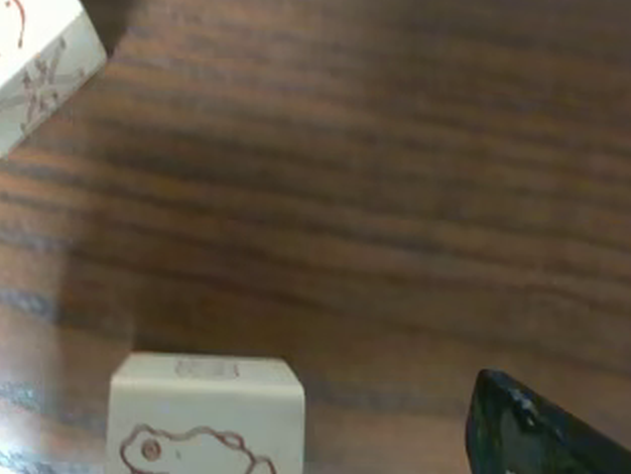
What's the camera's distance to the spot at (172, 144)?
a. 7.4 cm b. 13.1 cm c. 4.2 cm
b. 13.1 cm
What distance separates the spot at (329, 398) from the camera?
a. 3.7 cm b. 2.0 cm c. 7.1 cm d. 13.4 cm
d. 13.4 cm
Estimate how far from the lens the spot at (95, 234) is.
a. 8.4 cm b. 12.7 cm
b. 12.7 cm
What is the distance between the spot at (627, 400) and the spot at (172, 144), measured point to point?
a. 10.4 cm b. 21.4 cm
a. 10.4 cm
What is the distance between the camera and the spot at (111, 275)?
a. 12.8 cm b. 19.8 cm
a. 12.8 cm
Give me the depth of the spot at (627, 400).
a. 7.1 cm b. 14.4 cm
b. 14.4 cm
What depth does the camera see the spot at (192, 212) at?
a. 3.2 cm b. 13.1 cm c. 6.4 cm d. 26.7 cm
b. 13.1 cm
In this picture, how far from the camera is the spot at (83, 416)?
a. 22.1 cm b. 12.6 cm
b. 12.6 cm
